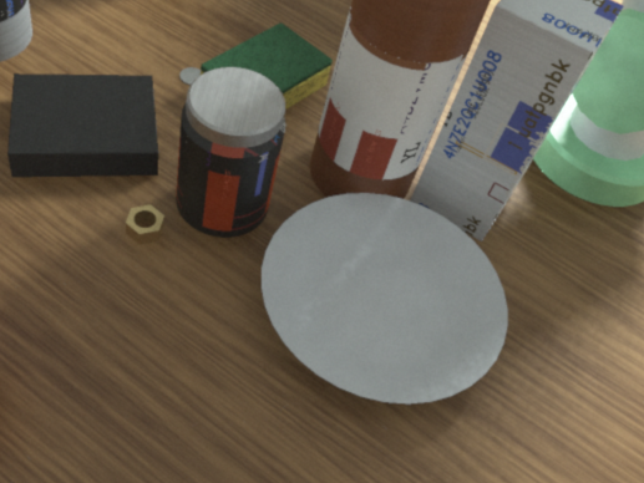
range to the jar near (228, 151): 51.2 centimeters
Euclidean the nut near (148, 217)–pixel (52, 406): 16.4 centimeters
depth of the nut near (148, 217): 57.9 centimeters
Euclidean pixel (539, 473)–the jar near (228, 151): 29.9 centimeters
depth of the box near (512, 96): 53.6 centimeters
pixel (632, 37) depth beyond pixel (52, 406): 11.3 centimeters
